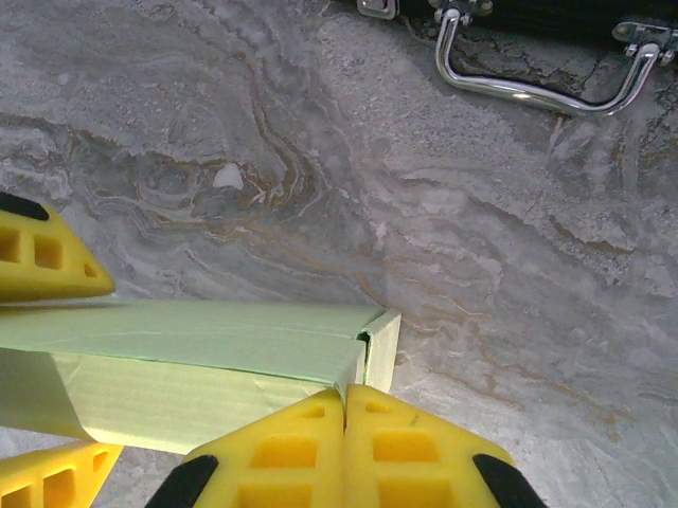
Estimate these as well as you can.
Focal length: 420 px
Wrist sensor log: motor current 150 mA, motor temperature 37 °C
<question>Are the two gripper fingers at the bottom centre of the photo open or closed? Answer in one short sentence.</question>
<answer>They are closed, with their tips together.</answer>
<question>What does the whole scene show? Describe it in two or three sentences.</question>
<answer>A long pale green box lies on a grey marble-patterned surface, with a pair of yellow gripper fingers at the bottom centre. More yellow finger-like pieces sit on either side of the box at the left edge. At the top right is part of a black object with a shiny metal handle.</answer>
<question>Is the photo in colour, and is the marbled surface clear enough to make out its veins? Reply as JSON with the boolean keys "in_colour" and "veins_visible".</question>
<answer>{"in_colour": true, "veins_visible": true}</answer>
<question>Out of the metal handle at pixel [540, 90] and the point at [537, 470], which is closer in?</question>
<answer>The point at [537, 470].</answer>
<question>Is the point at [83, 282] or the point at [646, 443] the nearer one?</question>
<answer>The point at [83, 282].</answer>
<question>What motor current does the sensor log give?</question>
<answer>150 mA</answer>
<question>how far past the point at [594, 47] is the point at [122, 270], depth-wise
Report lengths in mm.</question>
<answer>43 mm.</answer>
